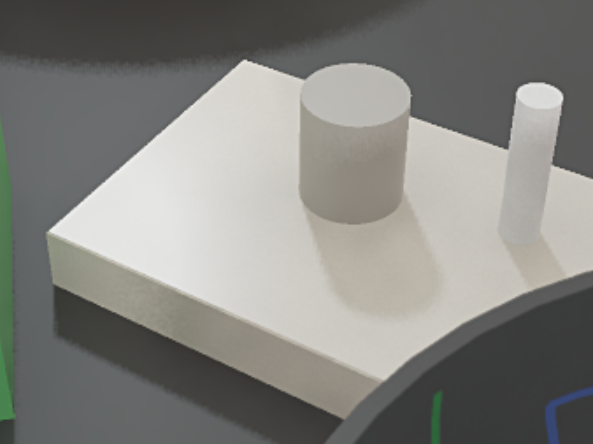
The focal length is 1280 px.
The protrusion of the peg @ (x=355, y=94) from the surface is 3 centimetres.
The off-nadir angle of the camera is 49°.
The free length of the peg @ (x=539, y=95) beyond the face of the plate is 4 centimetres.
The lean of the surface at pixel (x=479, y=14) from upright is 90°.
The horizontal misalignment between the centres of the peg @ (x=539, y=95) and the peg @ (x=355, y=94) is 4 centimetres.
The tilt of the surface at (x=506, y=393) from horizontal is 84°.
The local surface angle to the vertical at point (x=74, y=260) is 0°.
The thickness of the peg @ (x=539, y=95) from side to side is 1 centimetre.
